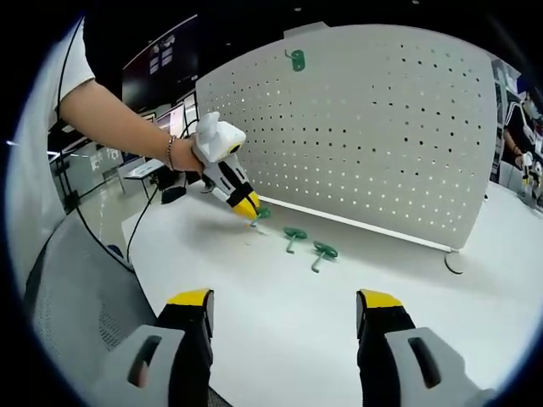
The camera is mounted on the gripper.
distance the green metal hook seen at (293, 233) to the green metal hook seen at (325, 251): 0.071 m
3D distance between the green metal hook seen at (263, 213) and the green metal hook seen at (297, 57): 0.303 m
